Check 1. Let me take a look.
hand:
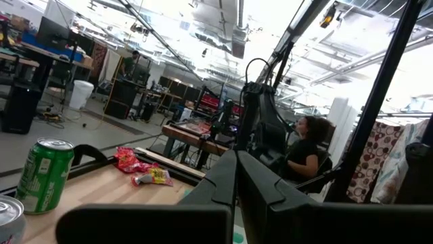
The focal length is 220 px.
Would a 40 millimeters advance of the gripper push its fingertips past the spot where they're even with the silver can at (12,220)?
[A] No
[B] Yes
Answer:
[A]
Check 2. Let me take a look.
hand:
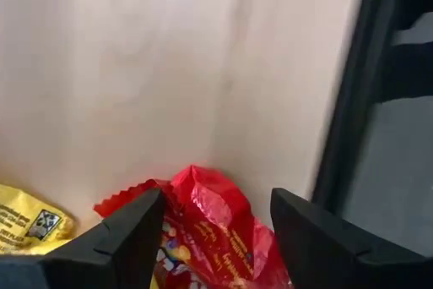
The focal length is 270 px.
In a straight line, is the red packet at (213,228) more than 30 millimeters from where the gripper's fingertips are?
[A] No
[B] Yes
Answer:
[A]
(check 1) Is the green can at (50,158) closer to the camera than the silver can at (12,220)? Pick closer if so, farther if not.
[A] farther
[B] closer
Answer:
[A]
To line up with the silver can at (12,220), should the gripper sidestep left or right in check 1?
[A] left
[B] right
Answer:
[A]
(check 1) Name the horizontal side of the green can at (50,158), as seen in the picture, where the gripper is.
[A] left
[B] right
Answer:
[B]
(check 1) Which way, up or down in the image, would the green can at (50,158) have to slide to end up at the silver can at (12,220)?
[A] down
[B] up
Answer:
[A]
